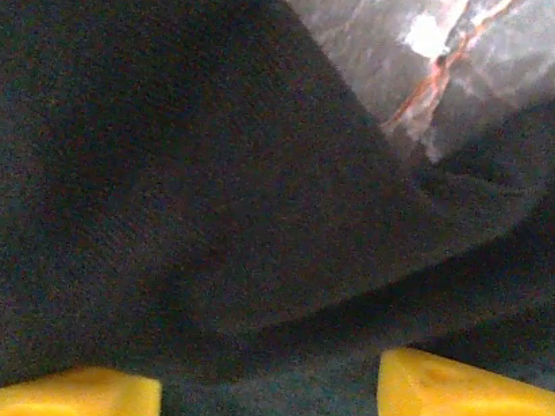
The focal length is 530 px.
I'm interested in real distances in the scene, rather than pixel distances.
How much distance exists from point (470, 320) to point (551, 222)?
0.020 m

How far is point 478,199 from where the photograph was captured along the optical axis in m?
0.072

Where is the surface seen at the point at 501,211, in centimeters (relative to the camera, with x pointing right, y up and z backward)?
(3.0, 0.0, -7.2)

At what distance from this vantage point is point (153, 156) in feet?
0.236

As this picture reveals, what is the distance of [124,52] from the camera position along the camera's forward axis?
6.3cm

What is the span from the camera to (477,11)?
6.3 centimetres

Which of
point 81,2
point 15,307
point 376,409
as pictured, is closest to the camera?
point 81,2

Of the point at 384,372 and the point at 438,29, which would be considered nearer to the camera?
the point at 438,29

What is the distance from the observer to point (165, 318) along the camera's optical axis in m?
0.082

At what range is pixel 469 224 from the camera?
0.072m

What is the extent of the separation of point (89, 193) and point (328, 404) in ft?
0.201

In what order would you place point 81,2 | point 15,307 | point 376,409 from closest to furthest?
point 81,2
point 15,307
point 376,409

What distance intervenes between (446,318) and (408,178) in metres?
0.026

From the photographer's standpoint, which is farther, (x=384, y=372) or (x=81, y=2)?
(x=384, y=372)

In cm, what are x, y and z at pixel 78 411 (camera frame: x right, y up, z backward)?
(-2.6, -2.6, -6.9)

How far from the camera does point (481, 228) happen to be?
7.2cm

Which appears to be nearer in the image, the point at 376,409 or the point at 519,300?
the point at 519,300

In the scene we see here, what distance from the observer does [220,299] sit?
0.265 ft

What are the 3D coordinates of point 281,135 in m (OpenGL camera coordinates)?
(0.001, 0.010, -0.070)

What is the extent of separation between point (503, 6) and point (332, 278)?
0.140 feet

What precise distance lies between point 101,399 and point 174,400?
0.030m

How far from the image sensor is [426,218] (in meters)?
0.073
